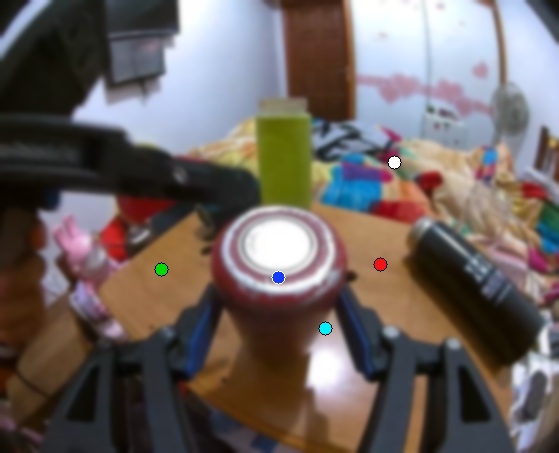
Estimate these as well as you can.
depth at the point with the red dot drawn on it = 260 mm.
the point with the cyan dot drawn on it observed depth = 193 mm.
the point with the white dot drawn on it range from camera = 697 mm.
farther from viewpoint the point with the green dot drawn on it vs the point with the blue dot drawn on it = The point with the green dot drawn on it.
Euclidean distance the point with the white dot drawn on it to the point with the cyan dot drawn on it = 696 mm.
